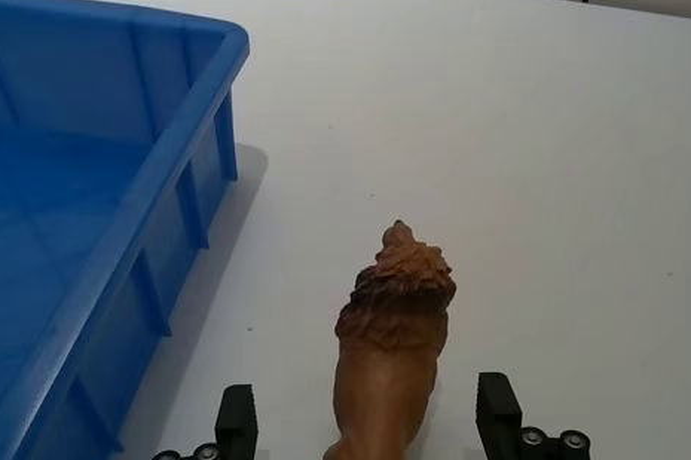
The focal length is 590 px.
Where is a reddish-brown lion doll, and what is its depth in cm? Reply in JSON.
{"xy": [390, 339], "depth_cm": 16.7}
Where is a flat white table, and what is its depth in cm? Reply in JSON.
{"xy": [650, 159], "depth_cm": 32.1}
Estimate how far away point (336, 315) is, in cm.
23.8
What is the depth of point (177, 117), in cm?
20.1
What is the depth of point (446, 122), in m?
0.33
